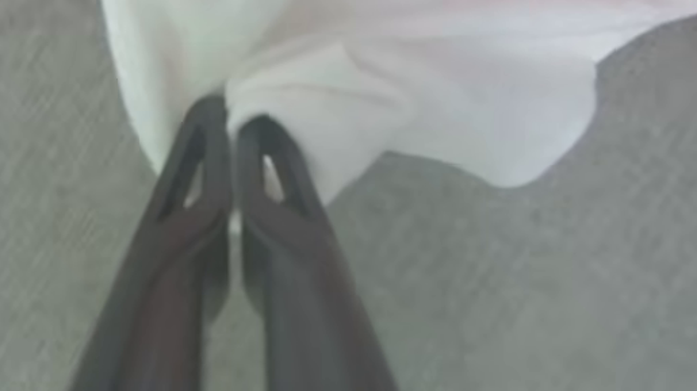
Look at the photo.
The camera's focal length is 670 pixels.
- point (25, 199) depth: 15.9 cm
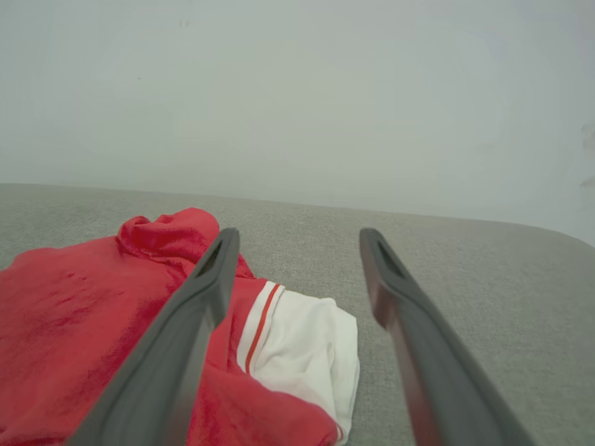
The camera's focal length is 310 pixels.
- point (499, 83) depth: 49.0 cm
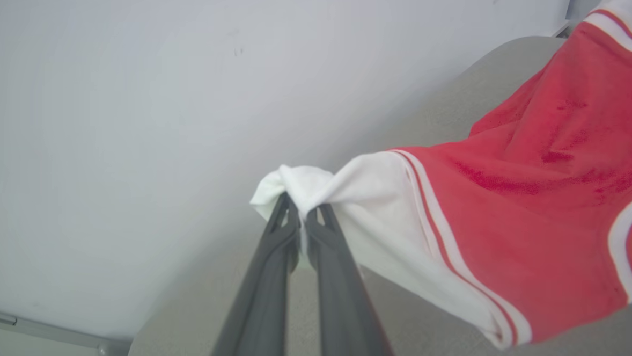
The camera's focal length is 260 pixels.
- point (41, 295) depth: 47.5 cm
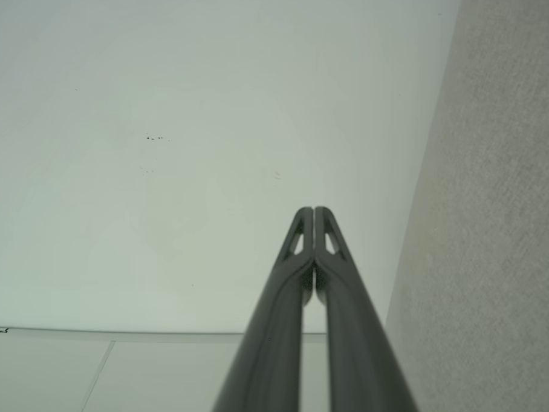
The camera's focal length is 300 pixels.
- point (349, 50) depth: 49.3 cm
